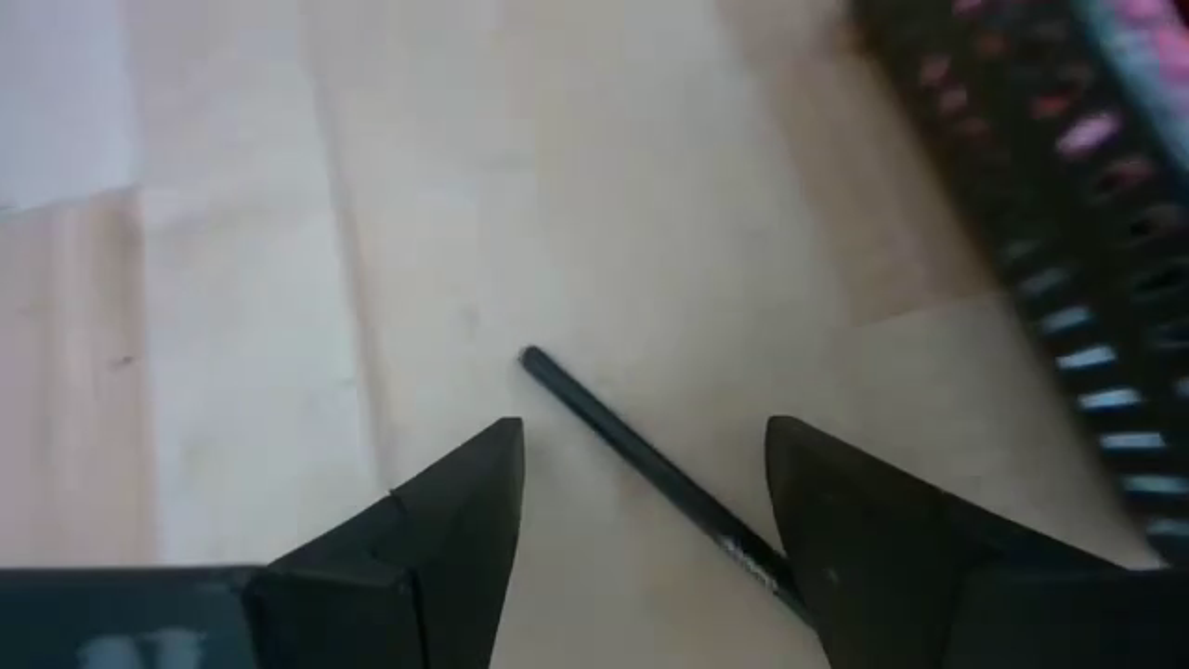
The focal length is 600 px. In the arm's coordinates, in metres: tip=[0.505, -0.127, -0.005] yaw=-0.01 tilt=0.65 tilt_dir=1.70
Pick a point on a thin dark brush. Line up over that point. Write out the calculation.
Thin dark brush: pixel (651, 465)
Going straight down, the gripper lands at: (654, 445)
Gap right in the picture ~ -0.001 m
Gap up in the picture ~ -0.003 m
Picture right, in the arm's axes = (cos(yaw), sin(yaw)) = (cos(-0.01), sin(-0.01)) = (1.000, -0.010)
Picture up, in the arm's axes = (-sin(yaw), cos(yaw)) = (0.010, 1.000)
Move = gap right * picture right + gap up * picture up = -0.001 * (1.000, -0.010) + (-0.003) * (0.010, 1.000) = (-0.001, -0.003) m
Target = tip + move = (0.505, -0.127) + (-0.001, -0.003) = (0.504, -0.130) m
Distance to move = sqrt((-0.001)**2 + (-0.003)**2) = 0.003 m
Lined up before moving (within 0.02 m)? 0.003 < 0.02, so yes
